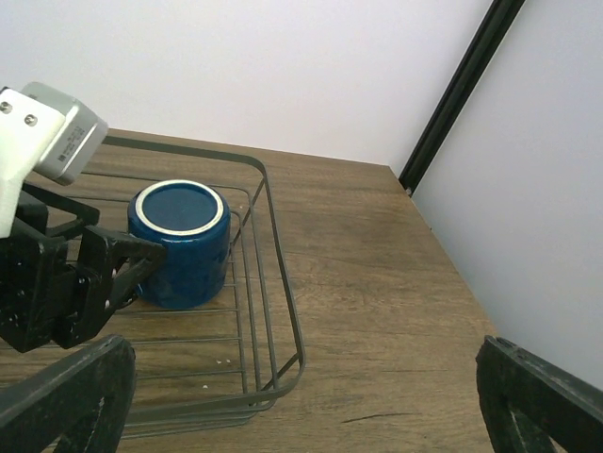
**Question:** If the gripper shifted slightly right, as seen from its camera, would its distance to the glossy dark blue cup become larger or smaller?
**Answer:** larger

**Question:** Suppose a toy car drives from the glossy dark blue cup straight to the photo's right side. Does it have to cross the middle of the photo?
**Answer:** yes

